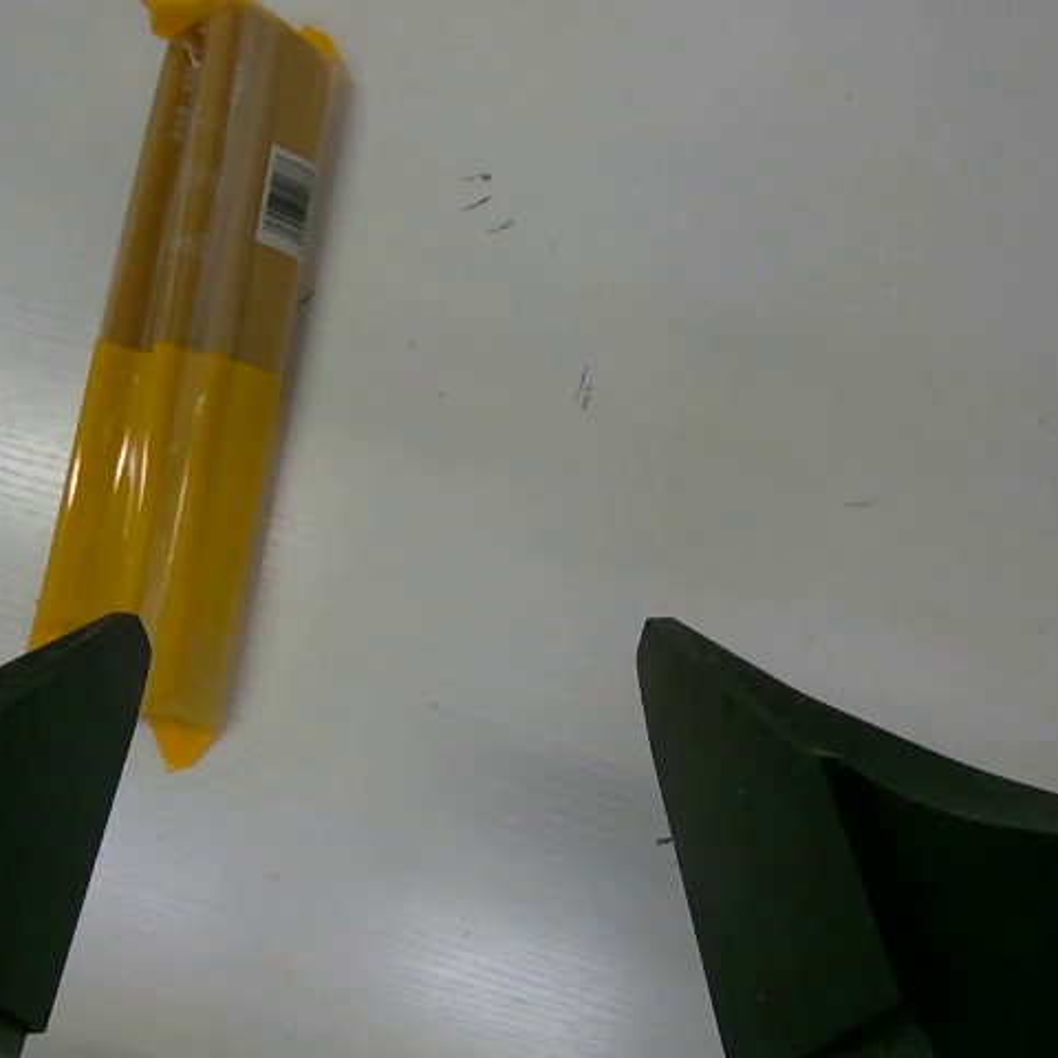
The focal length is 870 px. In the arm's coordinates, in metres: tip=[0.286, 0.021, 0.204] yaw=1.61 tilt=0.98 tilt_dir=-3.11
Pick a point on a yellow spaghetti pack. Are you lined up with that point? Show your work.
Yellow spaghetti pack: at (175, 435)
Going straight down, the gripper lands at: (407, 627)
Gap right in the image ~ -0.080 m
Gap up in the image ~ 0.066 m
Image right, in the arm's axes = (cos(yaw), sin(yaw)) = (cos(1.61), sin(1.61)) = (-0.039, 0.999)
Image up, in the arm's axes = (-sin(yaw), cos(yaw)) = (-0.999, -0.039)
Move = gap right * image right + gap up * image up = -0.080 * (-0.039, 0.999) + 0.066 * (-0.999, -0.039) = (-0.063, -0.082) m
New position = tip + move = (0.286, 0.021) + (-0.063, -0.082) = (0.223, -0.061) m
Distance to move = sqrt((-0.063)**2 + (-0.082)**2) = 0.103 m
Lined up (within 0.02 m)? 0.103 >= 0.02, so no
